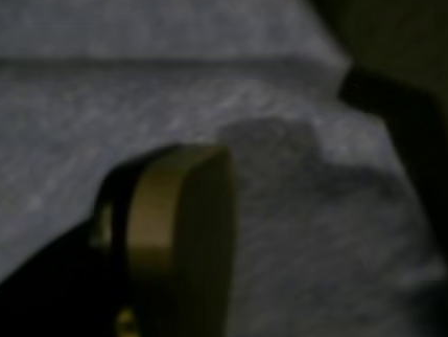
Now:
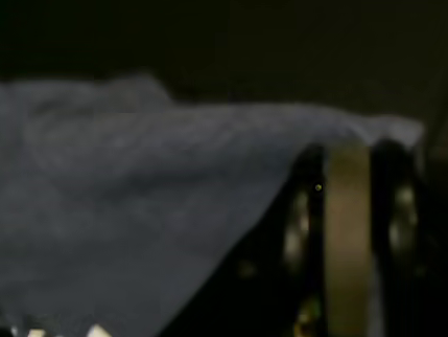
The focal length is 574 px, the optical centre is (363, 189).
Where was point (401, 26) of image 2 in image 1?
out of view
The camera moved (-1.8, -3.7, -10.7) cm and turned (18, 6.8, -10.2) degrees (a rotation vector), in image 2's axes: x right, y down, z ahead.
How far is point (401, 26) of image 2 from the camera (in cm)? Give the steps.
Match in image 1: out of view, so can't triangulate
Depth by eye ≈ 30.3 cm
